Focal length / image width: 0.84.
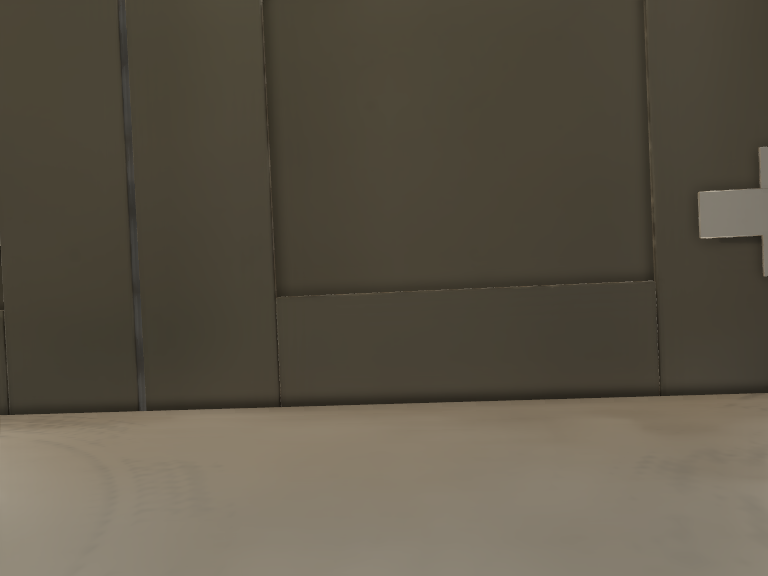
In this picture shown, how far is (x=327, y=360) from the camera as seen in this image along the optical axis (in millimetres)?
321

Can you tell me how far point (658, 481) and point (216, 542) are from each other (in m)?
0.122

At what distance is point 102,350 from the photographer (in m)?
0.331

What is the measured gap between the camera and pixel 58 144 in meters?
0.330

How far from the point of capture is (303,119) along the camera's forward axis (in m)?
0.322

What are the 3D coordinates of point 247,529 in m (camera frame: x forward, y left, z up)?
(0.163, 0.034, -0.061)

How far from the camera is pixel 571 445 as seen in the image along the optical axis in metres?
0.227

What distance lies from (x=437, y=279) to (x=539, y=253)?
51mm

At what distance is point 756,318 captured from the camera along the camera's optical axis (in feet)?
0.995

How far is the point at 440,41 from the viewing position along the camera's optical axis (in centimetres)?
31.6

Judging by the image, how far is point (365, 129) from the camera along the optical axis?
320mm

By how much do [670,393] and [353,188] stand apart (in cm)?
18.1

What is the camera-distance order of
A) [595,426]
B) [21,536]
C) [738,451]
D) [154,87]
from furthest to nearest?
[154,87], [595,426], [738,451], [21,536]

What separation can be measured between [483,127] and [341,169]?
0.237ft

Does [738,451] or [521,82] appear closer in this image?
[738,451]

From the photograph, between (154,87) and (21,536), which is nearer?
(21,536)

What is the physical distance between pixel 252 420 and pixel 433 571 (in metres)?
0.172

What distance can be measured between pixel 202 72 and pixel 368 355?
163 millimetres

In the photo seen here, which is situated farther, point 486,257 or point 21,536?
point 486,257

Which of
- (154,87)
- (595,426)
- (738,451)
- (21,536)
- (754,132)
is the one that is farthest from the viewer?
(154,87)

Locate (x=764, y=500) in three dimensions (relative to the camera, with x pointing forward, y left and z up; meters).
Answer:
(0.167, -0.098, -0.055)

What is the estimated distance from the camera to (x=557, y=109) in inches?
12.28

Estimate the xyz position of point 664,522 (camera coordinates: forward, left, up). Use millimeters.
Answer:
(156, -67, -56)
